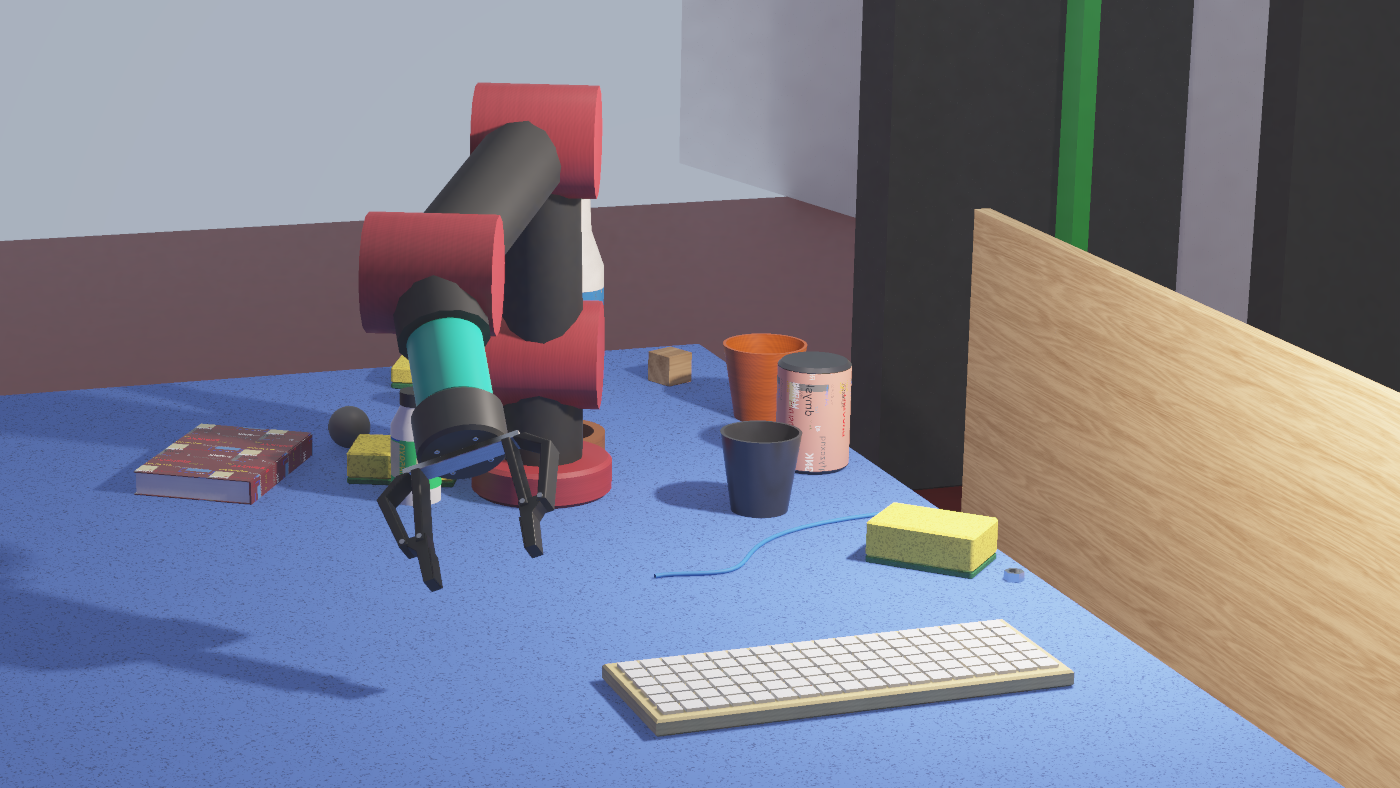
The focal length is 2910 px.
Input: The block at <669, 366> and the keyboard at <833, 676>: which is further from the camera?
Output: For the block at <669, 366> versus the keyboard at <833, 676>, the deeper object is the block.
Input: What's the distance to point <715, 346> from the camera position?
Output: Point <715, 346> lies at roughly 20.6 feet from the camera.
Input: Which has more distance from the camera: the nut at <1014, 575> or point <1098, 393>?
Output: Seen from the camera, of point <1098, 393> and the nut at <1014, 575> the further one is point <1098, 393>.
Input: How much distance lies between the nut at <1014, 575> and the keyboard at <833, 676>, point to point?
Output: The straight-line distance between the nut at <1014, 575> and the keyboard at <833, 676> is 1.1 feet.
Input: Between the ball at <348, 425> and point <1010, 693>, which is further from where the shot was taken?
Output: Of point <1010, 693> and the ball at <348, 425>, the one sitting further away is the ball at <348, 425>.
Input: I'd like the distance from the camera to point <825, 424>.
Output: The estimated depth of point <825, 424> from the camera is 9.5 feet.
